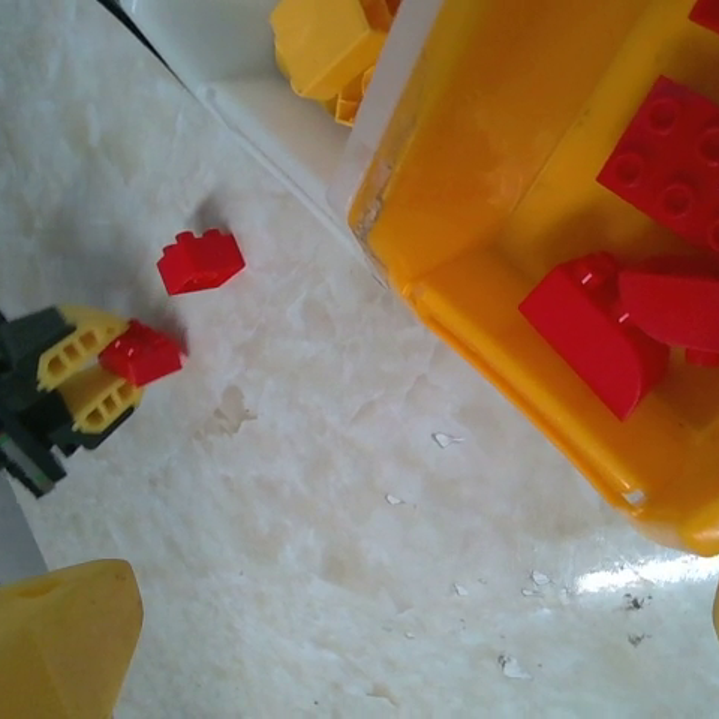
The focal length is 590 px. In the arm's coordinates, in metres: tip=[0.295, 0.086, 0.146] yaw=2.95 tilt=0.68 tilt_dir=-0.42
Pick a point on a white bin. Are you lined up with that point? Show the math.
White bin: pixel (207, 53)
Going straight down, the gripper lands at: (657, 392)
Offset right in the picture ≈ -0.167 m
Offset up in the picture ≈ 0.107 m
Picture right, in the arm's axes = (cos(yaw), sin(yaw)) = (cos(2.95), sin(2.95)) = (-0.982, 0.190)
Picture up, in the arm's axes = (-sin(yaw), cos(yaw)) = (-0.190, -0.982)
Move = offset right × picture right + offset up × picture up = -0.167 × (-0.982, 0.190) + 0.107 × (-0.190, -0.982) = (0.144, -0.137) m
Target = tip + move = (0.295, 0.086) + (0.144, -0.137) = (0.439, -0.051) m
Distance to move = √(0.144² + (-0.137)²) = 0.199 m
Lined up (within 0.02 m)? 0.199 ≥ 0.02, so no
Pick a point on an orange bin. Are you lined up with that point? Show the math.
Orange bin: pixel (514, 337)
Going straight down, the gripper lands at: (657, 392)
Offset right in the picture ≈ -0.042 m
Offset up in the picture ≈ 0.012 m
Picture right, in the arm's axes = (cos(yaw), sin(yaw)) = (cos(2.95), sin(2.95)) = (-0.982, 0.190)
Picture up, in the arm's axes = (-sin(yaw), cos(yaw)) = (-0.190, -0.982)
Move = offset right × picture right + offset up × picture up = -0.042 × (-0.982, 0.190) + 0.012 × (-0.190, -0.982) = (0.039, -0.020) m
Target = tip + move = (0.295, 0.086) + (0.039, -0.020) = (0.334, 0.066) m
Distance to move = √(0.039² + (-0.020)²) = 0.044 m
Lined up (within 0.02 m)? 0.044 ≥ 0.02, so no
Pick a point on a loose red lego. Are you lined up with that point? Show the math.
Loose red lego: pixel (199, 262)
Going straight down, the gripper lands at: (657, 392)
Offset right in the picture ≈ -0.231 m
Offset up in the picture ≈ 0.020 m
Picture right, in the arm's axes = (cos(yaw), sin(yaw)) = (cos(2.95), sin(2.95)) = (-0.982, 0.190)
Picture up, in the arm's axes = (-sin(yaw), cos(yaw)) = (-0.190, -0.982)
Move = offset right × picture right + offset up × picture up = -0.231 × (-0.982, 0.190) + 0.020 × (-0.190, -0.982) = (0.223, -0.064) m
Target = tip + move = (0.295, 0.086) + (0.223, -0.064) = (0.518, 0.022) m
Distance to move = √(0.223² + (-0.064)²) = 0.232 m
Lined up (within 0.02 m)? 0.232 ≥ 0.02, so no
